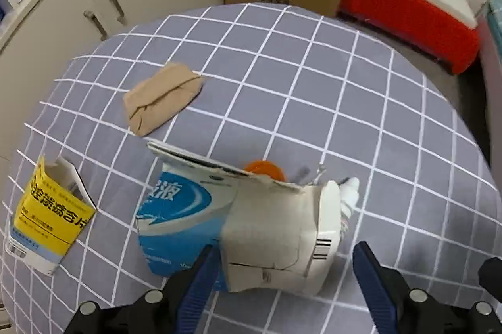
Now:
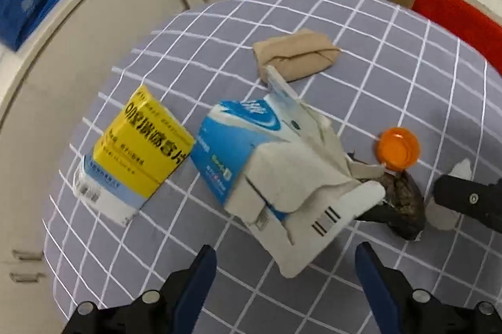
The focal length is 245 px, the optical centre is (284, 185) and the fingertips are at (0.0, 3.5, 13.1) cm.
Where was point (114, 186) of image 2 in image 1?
[35, 246]
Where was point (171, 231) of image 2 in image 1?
[81, 279]
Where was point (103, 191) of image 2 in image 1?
[27, 250]
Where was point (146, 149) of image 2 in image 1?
[52, 217]
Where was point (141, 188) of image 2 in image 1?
[56, 248]
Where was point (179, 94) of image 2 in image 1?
[72, 149]
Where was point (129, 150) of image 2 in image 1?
[39, 219]
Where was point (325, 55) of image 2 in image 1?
[187, 87]
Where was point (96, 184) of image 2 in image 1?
[21, 245]
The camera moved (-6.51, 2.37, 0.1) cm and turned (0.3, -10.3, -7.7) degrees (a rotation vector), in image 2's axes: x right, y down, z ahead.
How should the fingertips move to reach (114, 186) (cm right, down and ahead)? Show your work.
Same point in image 1: (35, 246)
Lens distortion: too large to triangulate
Estimated depth ≈ 14.6 cm
Right of the camera ≈ -12.3 cm
Down from the camera ≈ 0.0 cm
Offset = (right, down, depth) - fingertips = (-12.3, 0.0, 14.6) - (0.0, 3.5, 13.1) = (-12.3, -3.5, 1.5) cm
Between the fingers? no
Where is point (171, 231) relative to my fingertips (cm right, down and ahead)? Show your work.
Same point in image 1: (81, 279)
Lens distortion: too large to triangulate
Estimated depth ≈ 16.4 cm
Right of the camera ≈ -8.3 cm
Down from the camera ≈ 3.4 cm
Offset = (right, down, depth) - fingertips = (-8.3, 3.4, 16.4) - (0.0, 3.5, 13.1) = (-8.3, -0.1, 3.3) cm
Between the fingers? no
